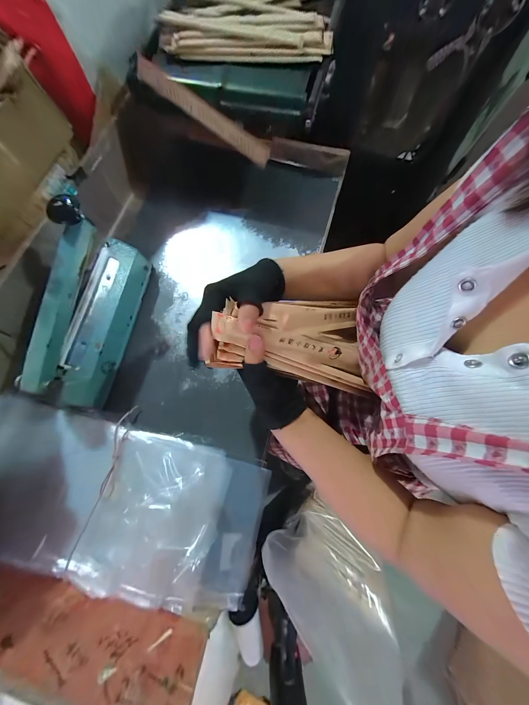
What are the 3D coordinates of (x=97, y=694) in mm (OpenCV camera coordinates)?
(-175, 360, 242)

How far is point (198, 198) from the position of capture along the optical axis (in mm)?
753

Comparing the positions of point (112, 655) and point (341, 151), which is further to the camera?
point (341, 151)

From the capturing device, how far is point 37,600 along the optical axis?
306 mm

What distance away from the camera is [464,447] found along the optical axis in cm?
15.9

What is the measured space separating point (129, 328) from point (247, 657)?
0.71 metres

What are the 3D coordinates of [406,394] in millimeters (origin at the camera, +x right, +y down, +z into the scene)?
(137, 40, 221)

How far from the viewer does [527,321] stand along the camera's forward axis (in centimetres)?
15.8

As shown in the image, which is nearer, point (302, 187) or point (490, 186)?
point (490, 186)

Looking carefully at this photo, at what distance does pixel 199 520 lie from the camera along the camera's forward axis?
0.36 meters

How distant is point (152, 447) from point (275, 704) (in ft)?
1.68

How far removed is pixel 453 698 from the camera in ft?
2.33

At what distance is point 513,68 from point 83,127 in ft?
2.85

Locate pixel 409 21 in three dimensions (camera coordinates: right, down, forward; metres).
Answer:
(0.354, -0.810, 0.563)

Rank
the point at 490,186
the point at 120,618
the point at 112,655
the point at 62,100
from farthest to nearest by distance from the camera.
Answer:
the point at 62,100 → the point at 120,618 → the point at 112,655 → the point at 490,186

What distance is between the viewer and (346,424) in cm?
39.1

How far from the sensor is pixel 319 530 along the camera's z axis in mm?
639

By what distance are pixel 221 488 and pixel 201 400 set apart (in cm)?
15.4

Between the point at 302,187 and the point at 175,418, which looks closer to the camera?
the point at 175,418

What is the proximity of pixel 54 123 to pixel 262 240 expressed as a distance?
39.7cm

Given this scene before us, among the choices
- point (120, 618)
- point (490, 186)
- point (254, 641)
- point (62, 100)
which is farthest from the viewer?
point (254, 641)

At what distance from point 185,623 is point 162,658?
50 mm

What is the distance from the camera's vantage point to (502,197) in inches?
7.27
